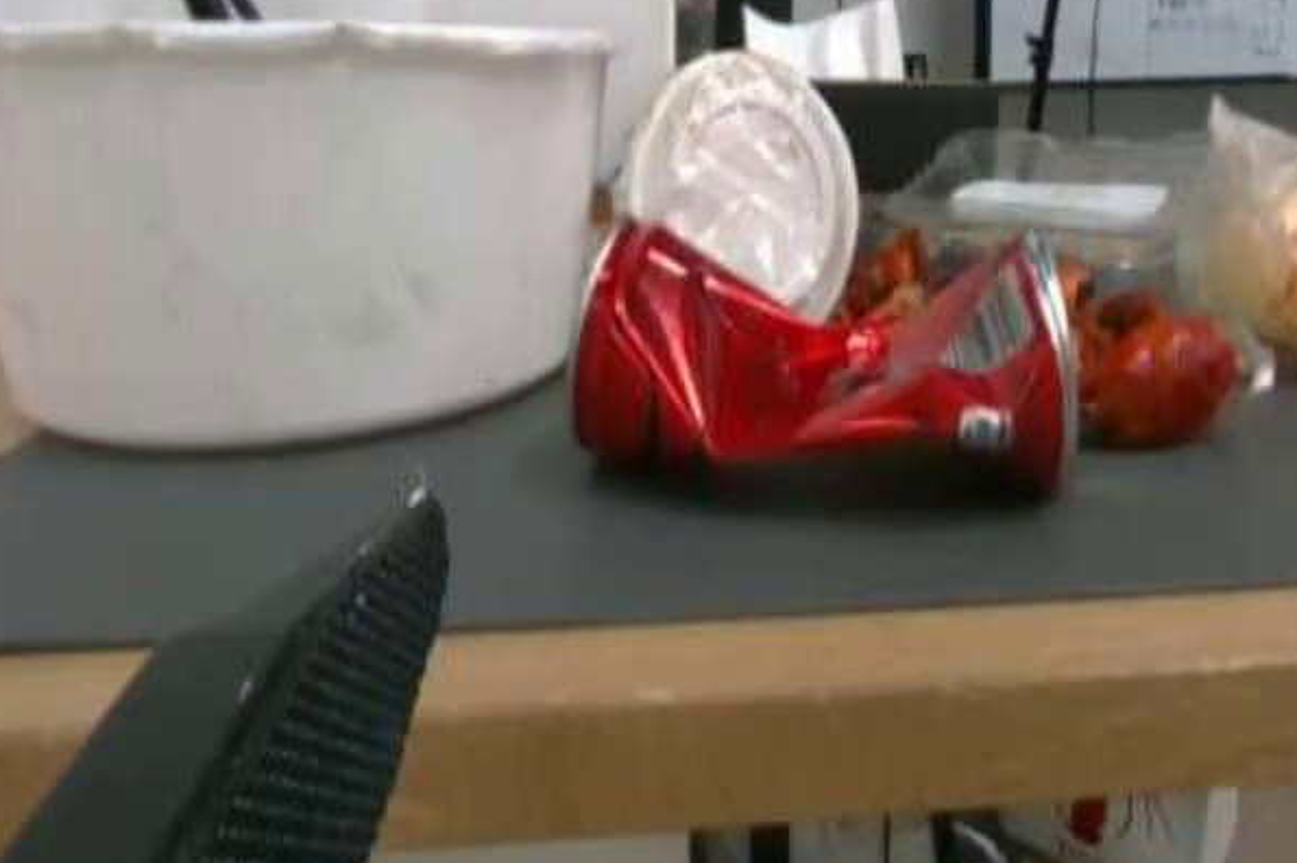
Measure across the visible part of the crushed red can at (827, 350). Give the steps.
Real size: about 12.7 cm
Edges: (578, 334), (1076, 367)
Size in the image = sqrt((1076 - 578)^2 + (367 - 334)^2) = 499 px
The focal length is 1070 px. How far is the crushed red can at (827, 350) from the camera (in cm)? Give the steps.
Distance = focal length * real size / size in the image = 1070 * 12.7 / 499 = 27.2 cm
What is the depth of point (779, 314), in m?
0.31
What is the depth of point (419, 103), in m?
0.29
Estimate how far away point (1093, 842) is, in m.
1.41
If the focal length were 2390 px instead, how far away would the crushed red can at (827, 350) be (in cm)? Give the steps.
Distance = focal length * real size / size in the image = 2390 * 12.7 / 499 = 60.8 cm
